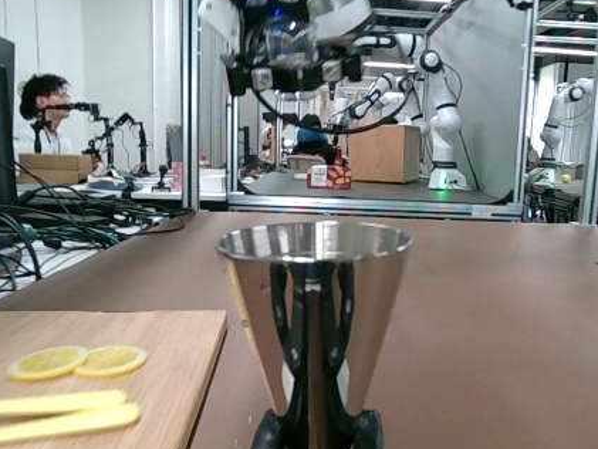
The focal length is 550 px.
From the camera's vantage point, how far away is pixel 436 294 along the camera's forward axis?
2.521 ft

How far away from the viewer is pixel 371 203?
2169 mm

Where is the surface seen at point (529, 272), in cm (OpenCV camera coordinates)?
(40.5, 8.4, 93.0)

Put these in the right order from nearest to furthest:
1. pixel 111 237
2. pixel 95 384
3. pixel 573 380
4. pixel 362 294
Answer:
1. pixel 362 294
2. pixel 95 384
3. pixel 573 380
4. pixel 111 237

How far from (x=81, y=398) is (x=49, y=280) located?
0.48 metres

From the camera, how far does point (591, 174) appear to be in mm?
1555

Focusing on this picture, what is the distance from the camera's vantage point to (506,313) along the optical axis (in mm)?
683

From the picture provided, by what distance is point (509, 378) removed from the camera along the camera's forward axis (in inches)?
18.93

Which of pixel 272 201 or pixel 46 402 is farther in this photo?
pixel 272 201

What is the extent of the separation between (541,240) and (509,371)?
88.1 centimetres

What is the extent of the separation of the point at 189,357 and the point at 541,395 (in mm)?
304

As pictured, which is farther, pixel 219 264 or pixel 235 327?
pixel 219 264

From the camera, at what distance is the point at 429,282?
33.31 inches

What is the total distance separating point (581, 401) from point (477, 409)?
0.311 ft

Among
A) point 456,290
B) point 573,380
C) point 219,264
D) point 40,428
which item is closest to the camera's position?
point 40,428

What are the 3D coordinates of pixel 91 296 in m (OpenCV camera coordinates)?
(-0.265, 0.093, 0.736)

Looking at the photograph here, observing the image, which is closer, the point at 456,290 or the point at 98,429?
the point at 98,429

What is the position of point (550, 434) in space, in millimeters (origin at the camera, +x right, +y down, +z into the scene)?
(184, 154, 383)

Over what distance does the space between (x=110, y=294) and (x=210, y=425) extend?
1.287 ft

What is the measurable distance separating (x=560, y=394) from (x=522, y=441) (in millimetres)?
101

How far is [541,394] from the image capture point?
0.45m

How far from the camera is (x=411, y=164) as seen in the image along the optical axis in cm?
314.8

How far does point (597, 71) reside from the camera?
153.6cm
